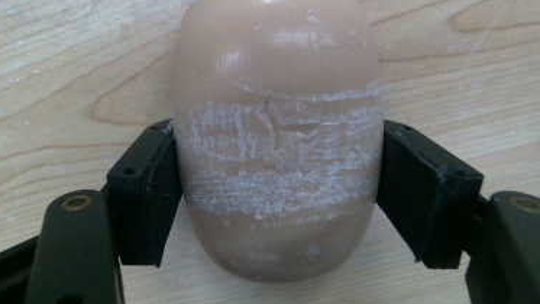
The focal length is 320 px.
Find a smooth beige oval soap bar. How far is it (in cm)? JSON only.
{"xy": [280, 113], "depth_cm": 7.1}
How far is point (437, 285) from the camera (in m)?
0.12
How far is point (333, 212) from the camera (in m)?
0.08
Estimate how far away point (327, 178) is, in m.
0.07
